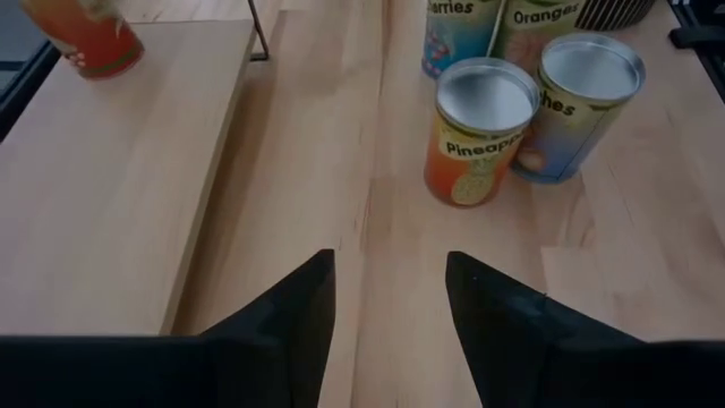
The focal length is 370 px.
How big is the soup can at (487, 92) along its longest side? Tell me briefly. 0.112 m end to end.
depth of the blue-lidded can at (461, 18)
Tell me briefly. It's 0.326 m away.
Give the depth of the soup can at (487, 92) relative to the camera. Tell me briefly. It's roughly 0.250 m from the lens.
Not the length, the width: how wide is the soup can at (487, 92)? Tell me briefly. It's about 0.062 m across.
